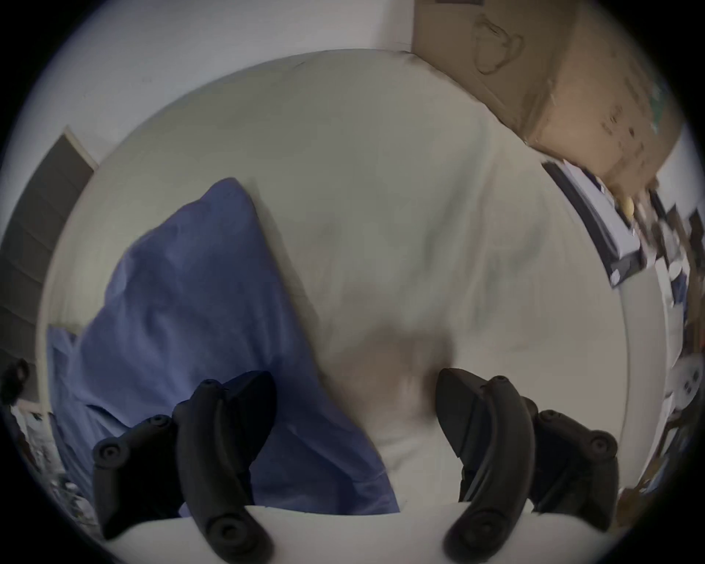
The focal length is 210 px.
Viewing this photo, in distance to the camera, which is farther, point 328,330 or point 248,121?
point 248,121

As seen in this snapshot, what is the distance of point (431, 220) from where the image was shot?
0.337 ft

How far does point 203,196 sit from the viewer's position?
0.375ft

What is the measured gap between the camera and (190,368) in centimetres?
8.1

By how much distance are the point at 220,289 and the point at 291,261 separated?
0.042 metres

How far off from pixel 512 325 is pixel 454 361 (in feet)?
0.127

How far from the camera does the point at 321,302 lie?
3.61 inches

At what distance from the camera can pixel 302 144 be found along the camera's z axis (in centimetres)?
12.7

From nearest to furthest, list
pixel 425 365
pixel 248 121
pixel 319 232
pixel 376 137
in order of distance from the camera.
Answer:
1. pixel 425 365
2. pixel 319 232
3. pixel 376 137
4. pixel 248 121

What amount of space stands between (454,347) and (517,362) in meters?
0.040

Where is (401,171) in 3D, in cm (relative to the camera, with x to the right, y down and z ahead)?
(3.1, -6.9, 11.5)

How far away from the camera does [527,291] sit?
0.090 meters

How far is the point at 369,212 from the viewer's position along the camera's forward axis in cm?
10.5

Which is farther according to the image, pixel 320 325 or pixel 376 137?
pixel 376 137

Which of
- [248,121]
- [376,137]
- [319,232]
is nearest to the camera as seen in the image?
[319,232]

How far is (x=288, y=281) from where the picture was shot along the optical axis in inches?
3.77

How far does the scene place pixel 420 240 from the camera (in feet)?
0.325

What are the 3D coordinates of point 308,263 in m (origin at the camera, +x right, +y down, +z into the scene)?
(-0.021, -0.009, 0.096)

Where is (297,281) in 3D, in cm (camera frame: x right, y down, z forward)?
(-2.5, 0.0, 9.5)

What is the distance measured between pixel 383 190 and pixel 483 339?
0.307ft

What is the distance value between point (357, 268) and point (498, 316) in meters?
0.074

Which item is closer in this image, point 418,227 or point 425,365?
point 425,365

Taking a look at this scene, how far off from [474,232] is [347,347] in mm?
90
